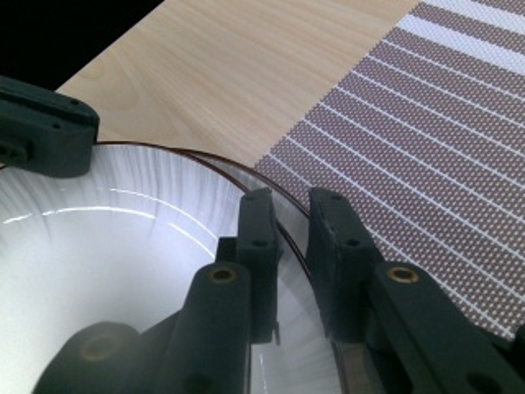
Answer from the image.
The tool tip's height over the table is 44 millimetres.
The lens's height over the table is 145 millimetres.
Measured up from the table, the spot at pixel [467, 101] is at 0 millimetres.
